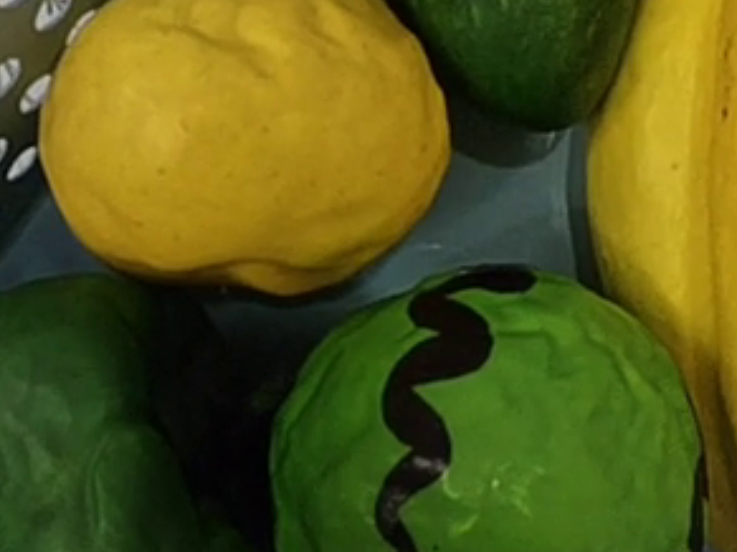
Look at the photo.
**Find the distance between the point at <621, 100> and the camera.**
160 millimetres.

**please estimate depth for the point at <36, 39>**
133 millimetres.

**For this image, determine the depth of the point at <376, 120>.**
132 millimetres.

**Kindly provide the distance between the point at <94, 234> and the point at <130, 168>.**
17 millimetres.

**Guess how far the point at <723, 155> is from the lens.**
141 millimetres.

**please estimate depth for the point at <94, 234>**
136 millimetres.

